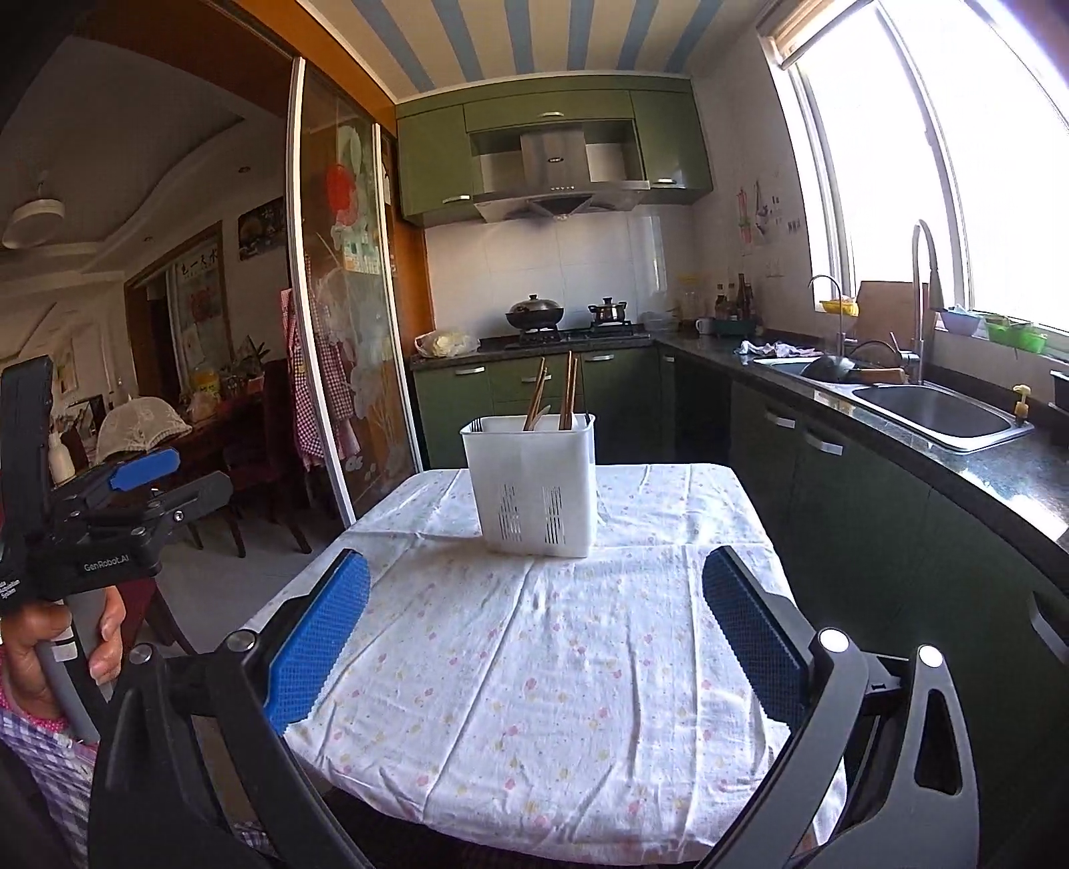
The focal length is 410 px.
What's the camera depth reading for the white flowered cloth near (547,707)?
(A) 1.800 m
(B) 0.961 m
(C) 0.513 m
(D) 0.274 m
D

From this photo, how wide is the basket near (532,480)?
(A) 0.542 m
(B) 0.347 m
(C) 0.142 m
(D) 0.222 m
C

depth of the basket near (532,480)
(A) 0.448 m
(B) 0.792 m
(C) 0.253 m
A

